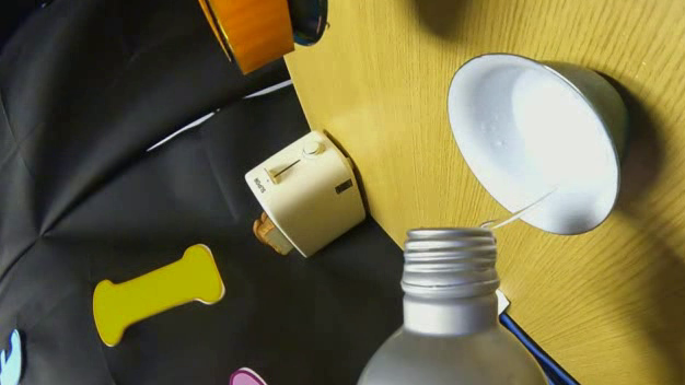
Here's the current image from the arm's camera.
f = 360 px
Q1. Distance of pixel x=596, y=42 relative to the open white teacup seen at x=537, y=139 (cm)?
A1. 5.4

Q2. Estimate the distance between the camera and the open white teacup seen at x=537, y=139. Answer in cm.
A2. 12.4

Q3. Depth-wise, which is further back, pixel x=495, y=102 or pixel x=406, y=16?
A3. pixel x=406, y=16

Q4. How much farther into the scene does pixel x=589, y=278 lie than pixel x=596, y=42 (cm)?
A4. 8.0

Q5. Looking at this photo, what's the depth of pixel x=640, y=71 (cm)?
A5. 8.6

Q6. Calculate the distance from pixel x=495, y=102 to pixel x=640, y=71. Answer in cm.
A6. 6.0

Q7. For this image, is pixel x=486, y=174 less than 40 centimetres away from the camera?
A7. yes

